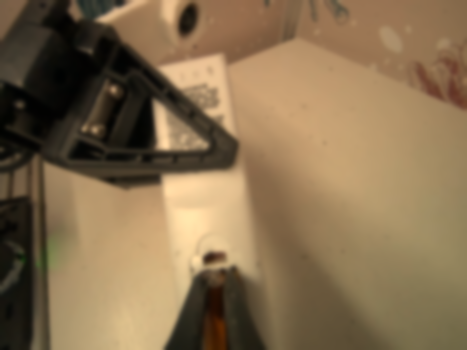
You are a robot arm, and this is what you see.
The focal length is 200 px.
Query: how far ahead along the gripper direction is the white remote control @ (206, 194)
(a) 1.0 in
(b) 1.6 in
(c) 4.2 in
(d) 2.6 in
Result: a
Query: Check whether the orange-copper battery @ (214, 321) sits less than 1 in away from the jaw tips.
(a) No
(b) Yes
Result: b
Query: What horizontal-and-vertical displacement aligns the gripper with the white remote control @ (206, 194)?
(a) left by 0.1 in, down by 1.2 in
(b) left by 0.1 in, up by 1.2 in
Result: b
